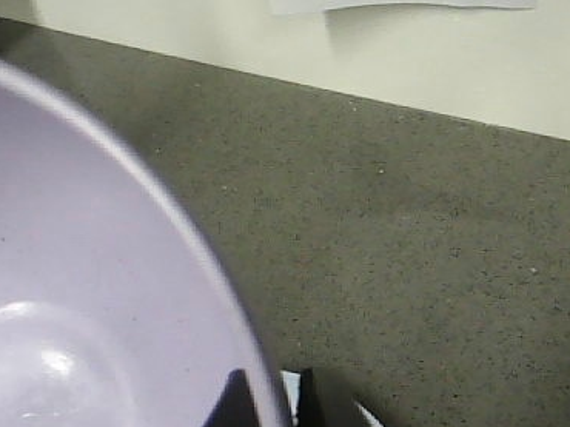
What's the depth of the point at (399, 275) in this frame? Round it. About 0.54 metres.
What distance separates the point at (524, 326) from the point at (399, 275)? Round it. About 0.09 metres.
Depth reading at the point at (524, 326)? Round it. About 0.49 metres.
